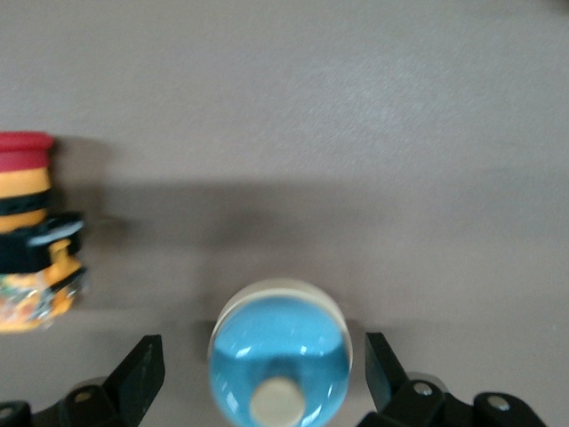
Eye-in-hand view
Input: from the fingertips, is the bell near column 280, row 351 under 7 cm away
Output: Yes
